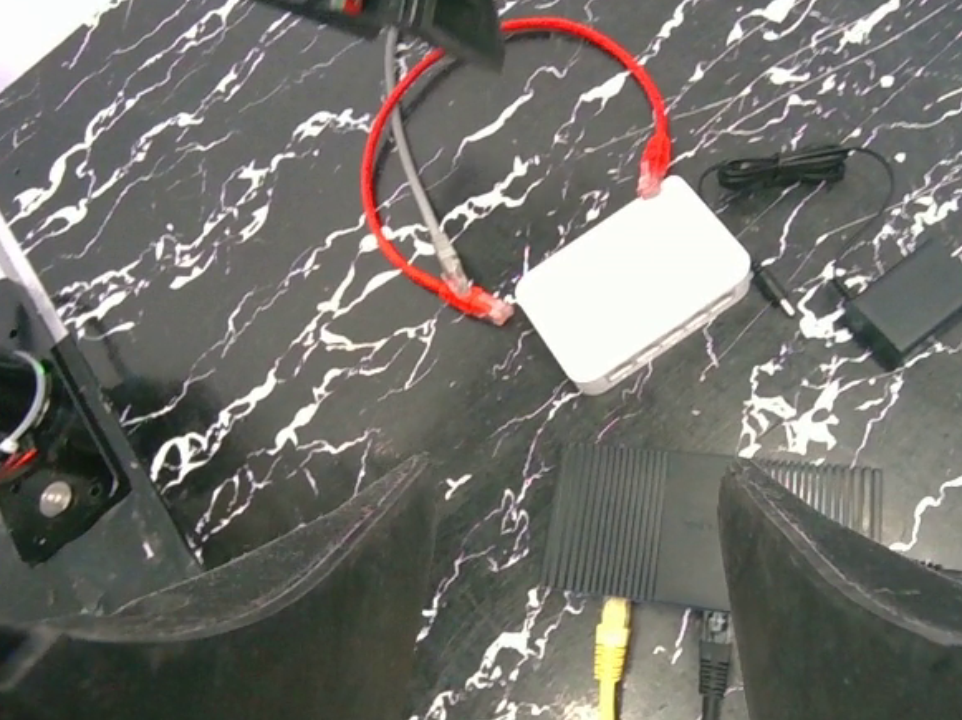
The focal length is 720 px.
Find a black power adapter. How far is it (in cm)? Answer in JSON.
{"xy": [928, 290], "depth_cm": 31.7}
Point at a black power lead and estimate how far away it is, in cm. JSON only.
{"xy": [714, 677], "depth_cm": 30.8}
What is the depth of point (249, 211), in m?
0.45
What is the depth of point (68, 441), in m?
0.42
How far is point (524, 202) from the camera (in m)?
0.41
